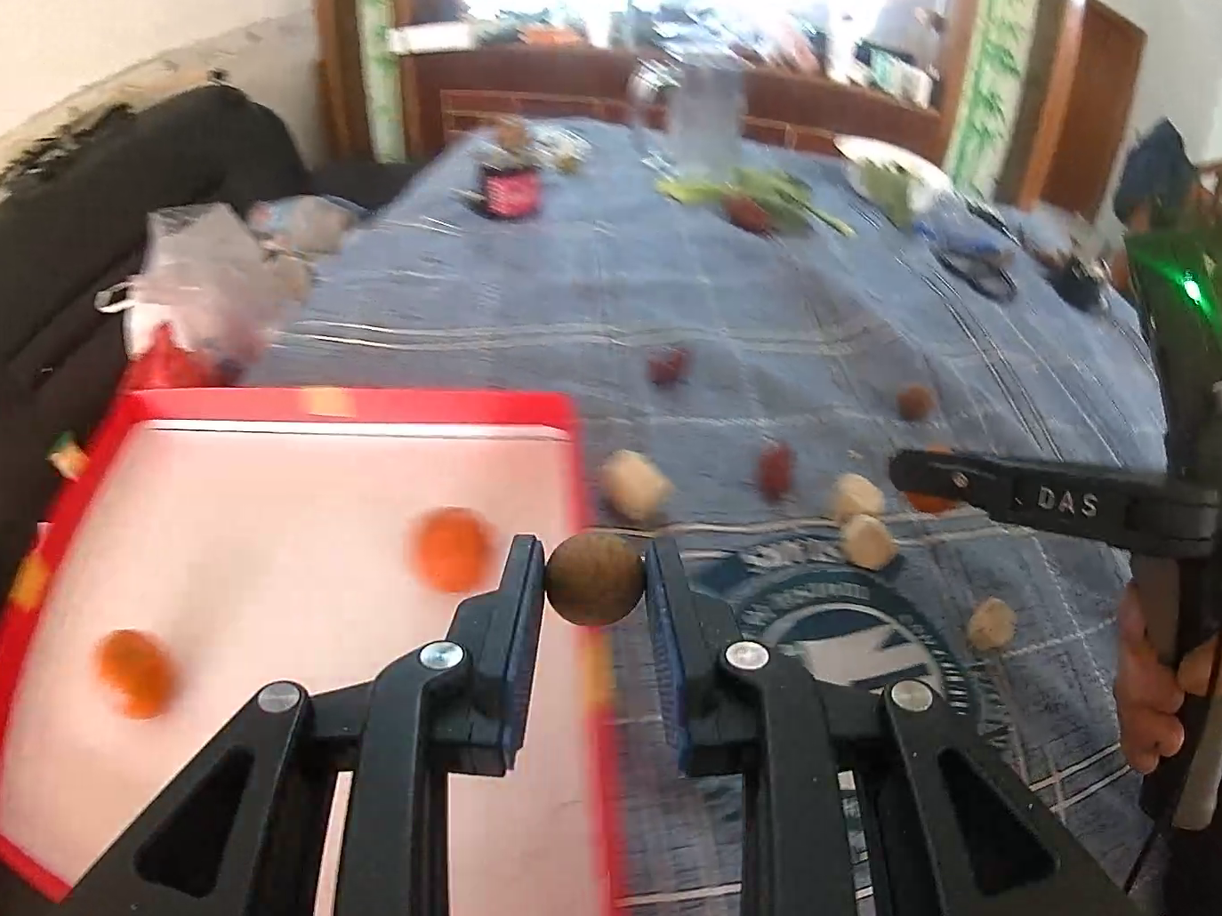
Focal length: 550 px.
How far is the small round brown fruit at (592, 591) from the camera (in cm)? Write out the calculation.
Real size ~ 2.2 cm
Edge pixels: (588, 627), (601, 530)
Apparent size = sqrt((601 - 588)**2 + (627 - 530)**2) = 98 px
Depth = focal length * real size / apparent size = 550 * 2.2 / 98 = 12.3 cm
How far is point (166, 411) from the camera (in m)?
0.25
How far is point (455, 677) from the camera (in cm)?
7.1
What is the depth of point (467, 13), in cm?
103.5
